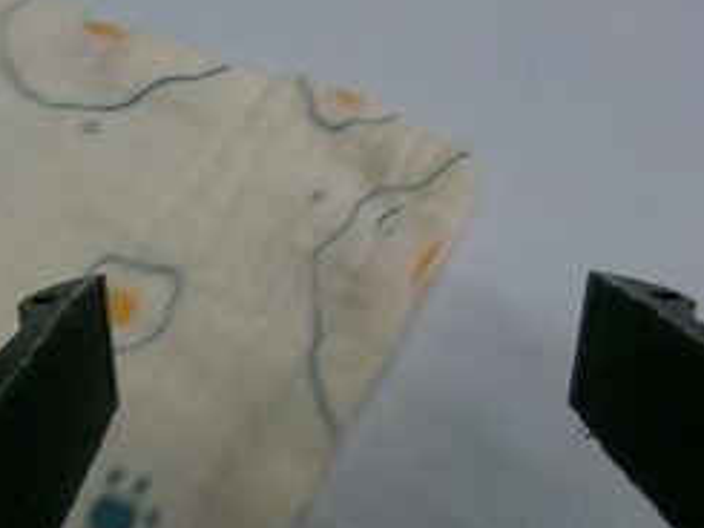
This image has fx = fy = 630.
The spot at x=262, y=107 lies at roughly 18 centimetres from the camera.
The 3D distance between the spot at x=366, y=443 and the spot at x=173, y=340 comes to 5 centimetres.
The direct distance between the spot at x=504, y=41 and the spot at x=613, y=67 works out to 3 centimetres.
